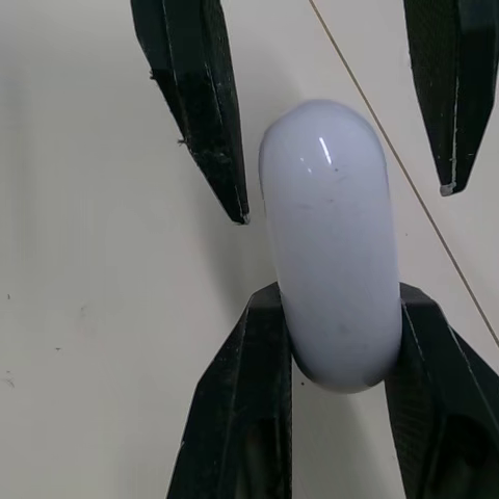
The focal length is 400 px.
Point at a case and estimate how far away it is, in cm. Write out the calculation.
Position in the image: (330, 251)
Edges: (313, 99), (354, 392)
Size in pixels = sqrt((354 - 313)**2 + (392 - 99)**2) = 296 px
Real size ~ 5.2 cm
Distance from the camera = focal length * real size / size in pixels = 400 * 5.2 / 296 = 7.0 cm
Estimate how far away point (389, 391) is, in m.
0.078
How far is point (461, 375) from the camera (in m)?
0.062
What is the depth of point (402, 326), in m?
0.072
